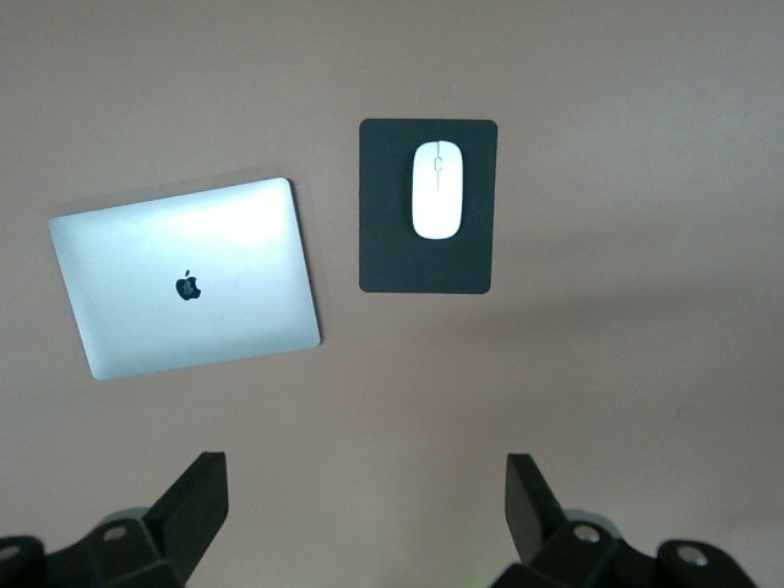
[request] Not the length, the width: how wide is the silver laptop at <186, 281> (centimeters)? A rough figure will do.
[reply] 21 cm.
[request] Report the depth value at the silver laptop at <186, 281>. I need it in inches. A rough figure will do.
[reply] 23 in.
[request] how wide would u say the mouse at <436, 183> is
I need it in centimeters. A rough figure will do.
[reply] 6 cm.
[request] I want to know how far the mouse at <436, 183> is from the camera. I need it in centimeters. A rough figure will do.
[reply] 55 cm.
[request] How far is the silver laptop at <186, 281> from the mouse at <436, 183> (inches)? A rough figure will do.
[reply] 13 in.
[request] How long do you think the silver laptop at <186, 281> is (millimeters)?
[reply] 306 mm.
